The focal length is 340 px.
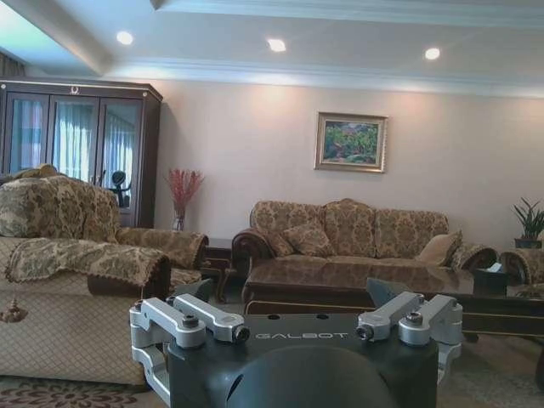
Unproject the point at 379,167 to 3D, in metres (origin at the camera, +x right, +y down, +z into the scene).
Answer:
(1.209, -0.461, 3.817)

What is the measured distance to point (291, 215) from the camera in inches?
138.38

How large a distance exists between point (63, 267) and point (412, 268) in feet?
7.500

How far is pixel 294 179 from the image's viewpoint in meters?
3.832

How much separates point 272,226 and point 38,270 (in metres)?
2.324

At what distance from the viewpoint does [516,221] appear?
12.517ft

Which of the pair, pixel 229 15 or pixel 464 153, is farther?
pixel 464 153

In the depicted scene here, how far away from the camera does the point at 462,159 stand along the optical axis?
3.822m

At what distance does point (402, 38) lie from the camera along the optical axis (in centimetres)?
310.8

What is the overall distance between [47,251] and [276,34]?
8.903ft

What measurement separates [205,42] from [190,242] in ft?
7.166

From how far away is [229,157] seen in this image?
3838 millimetres

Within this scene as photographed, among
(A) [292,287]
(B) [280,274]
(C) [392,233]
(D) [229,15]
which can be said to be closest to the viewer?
(A) [292,287]

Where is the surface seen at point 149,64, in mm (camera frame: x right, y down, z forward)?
(-1425, -1657, 3834)

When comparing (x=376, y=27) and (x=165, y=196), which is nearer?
(x=376, y=27)

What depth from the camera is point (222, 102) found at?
12.595 feet

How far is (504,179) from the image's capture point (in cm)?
381.8

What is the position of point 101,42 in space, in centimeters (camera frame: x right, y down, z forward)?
(-179.3, -173.8, 347.7)

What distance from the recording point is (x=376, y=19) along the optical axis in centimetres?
281.9

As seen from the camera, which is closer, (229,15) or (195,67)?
(229,15)

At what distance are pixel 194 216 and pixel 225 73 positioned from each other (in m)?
1.673

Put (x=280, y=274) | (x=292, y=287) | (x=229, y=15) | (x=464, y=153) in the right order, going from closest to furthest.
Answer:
(x=292, y=287)
(x=280, y=274)
(x=229, y=15)
(x=464, y=153)

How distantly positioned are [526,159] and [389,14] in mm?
2423
